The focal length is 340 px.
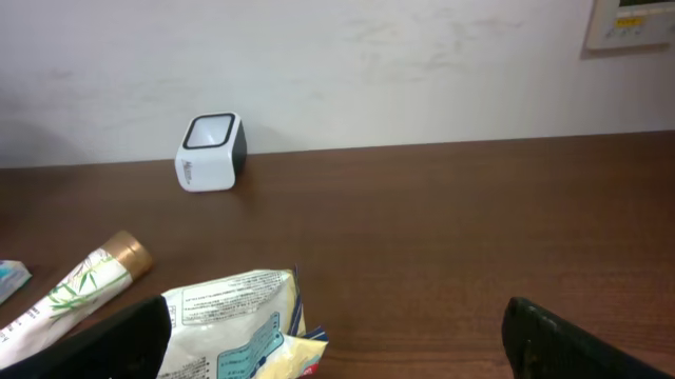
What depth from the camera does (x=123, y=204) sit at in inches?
20.85

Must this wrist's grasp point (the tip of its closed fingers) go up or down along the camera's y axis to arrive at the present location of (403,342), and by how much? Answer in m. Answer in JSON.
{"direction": "down", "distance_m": 0.091}

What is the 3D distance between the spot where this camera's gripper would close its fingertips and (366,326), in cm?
21.8

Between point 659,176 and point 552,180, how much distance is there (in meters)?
0.134

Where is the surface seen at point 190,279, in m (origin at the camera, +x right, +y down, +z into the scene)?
(-0.154, 0.098, 0.365)

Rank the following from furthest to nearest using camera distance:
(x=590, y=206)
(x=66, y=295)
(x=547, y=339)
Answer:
(x=590, y=206) → (x=66, y=295) → (x=547, y=339)

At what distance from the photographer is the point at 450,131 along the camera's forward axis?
23.81 inches

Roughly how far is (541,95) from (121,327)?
646 millimetres

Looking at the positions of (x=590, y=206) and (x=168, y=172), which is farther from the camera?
(x=168, y=172)

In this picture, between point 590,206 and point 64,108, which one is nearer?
point 590,206

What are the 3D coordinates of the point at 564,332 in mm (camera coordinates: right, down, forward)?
(48, 30, 71)

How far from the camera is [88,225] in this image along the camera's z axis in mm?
483

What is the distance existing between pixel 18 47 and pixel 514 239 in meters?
0.834

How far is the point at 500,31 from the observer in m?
0.515

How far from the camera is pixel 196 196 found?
530 millimetres

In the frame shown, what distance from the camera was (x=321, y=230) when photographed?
42.2 cm

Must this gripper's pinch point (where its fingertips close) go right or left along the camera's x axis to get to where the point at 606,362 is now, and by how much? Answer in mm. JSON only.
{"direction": "right", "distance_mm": 49}

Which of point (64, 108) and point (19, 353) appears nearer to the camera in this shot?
point (19, 353)

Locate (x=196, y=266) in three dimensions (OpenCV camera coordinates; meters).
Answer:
(-0.155, 0.089, 0.384)

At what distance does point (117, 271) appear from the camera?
1.075 feet

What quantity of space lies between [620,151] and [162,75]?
75.9 centimetres

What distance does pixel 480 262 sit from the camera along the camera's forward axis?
13.65 inches

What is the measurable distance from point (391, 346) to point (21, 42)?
76.4cm

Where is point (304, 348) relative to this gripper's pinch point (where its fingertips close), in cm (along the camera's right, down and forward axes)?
(-1.5, 4.7, 7.9)

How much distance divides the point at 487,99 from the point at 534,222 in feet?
0.853

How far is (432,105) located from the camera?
0.584 m

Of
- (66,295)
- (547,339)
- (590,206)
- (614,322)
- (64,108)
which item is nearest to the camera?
(547,339)
